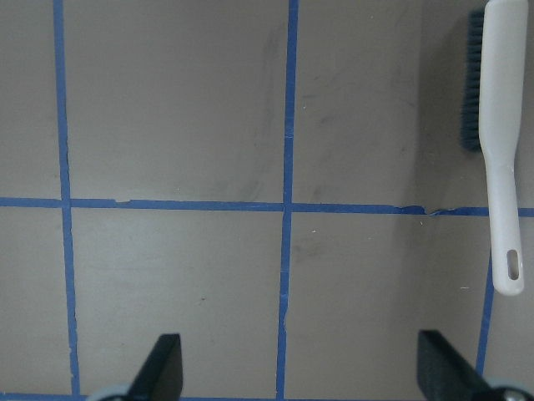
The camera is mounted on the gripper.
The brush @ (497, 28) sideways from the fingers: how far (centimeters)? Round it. right: 20
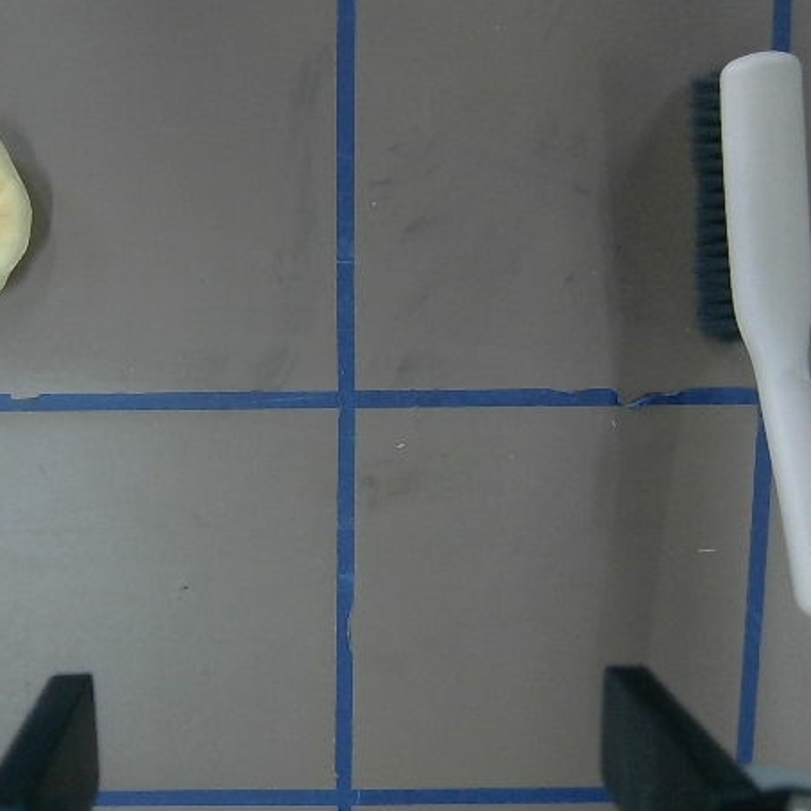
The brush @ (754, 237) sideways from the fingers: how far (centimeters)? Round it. right: 22
